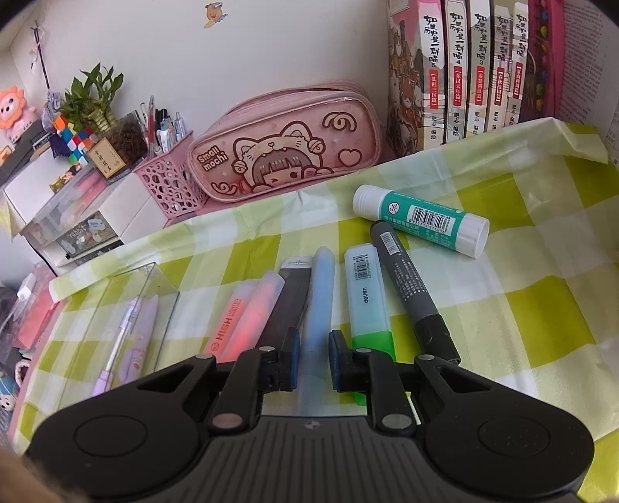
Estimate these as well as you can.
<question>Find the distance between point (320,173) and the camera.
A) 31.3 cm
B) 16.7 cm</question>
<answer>A</answer>
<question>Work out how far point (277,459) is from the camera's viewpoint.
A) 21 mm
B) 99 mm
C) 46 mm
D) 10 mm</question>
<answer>C</answer>
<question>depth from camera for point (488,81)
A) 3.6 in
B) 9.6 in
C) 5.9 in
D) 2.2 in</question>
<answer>C</answer>
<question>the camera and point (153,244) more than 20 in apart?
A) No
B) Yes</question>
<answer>A</answer>
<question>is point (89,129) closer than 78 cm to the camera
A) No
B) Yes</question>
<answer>B</answer>
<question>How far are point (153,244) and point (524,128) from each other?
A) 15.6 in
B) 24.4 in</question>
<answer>A</answer>
